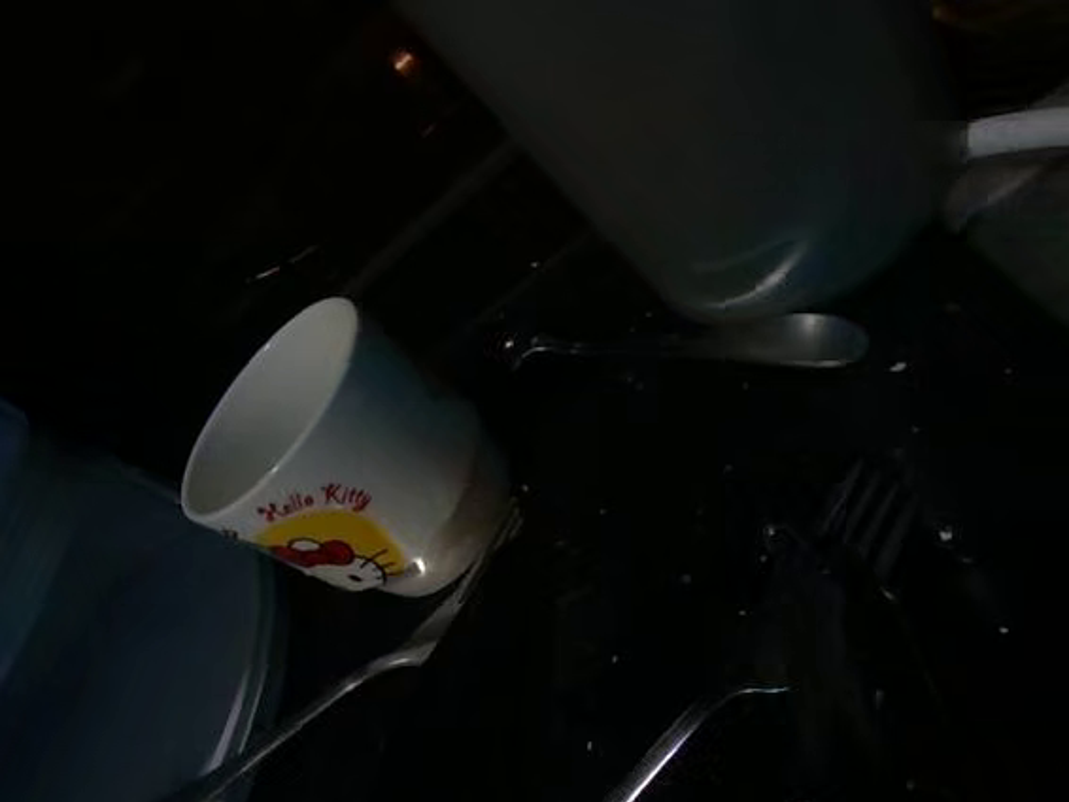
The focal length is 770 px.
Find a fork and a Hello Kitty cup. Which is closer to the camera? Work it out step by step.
Fork: at (661, 765), depth ≈ 17.1 cm
Hello Kitty cup: at (339, 453), depth ≈ 22.5 cm
Depths: 17.1 < 22.5
Closer to the camera: fork
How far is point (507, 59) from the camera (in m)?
0.171
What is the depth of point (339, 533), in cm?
23.6
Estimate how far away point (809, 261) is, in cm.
21.5
